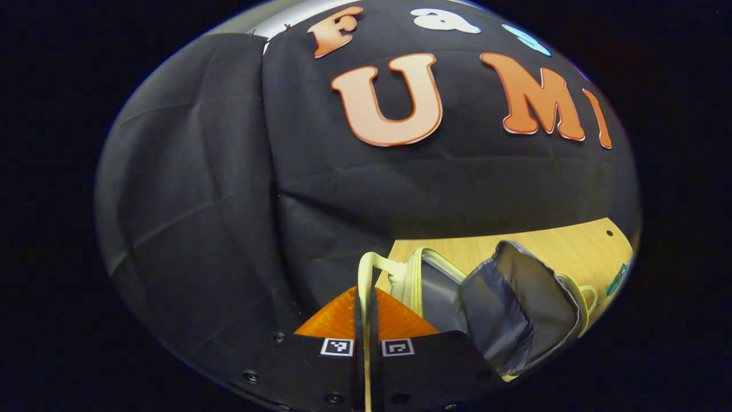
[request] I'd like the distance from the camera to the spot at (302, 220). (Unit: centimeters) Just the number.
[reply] 69.9
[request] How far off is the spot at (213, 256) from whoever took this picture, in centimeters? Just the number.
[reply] 39.5
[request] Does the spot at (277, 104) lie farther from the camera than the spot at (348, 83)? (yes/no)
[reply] Yes
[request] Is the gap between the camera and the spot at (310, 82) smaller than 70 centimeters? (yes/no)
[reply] Yes
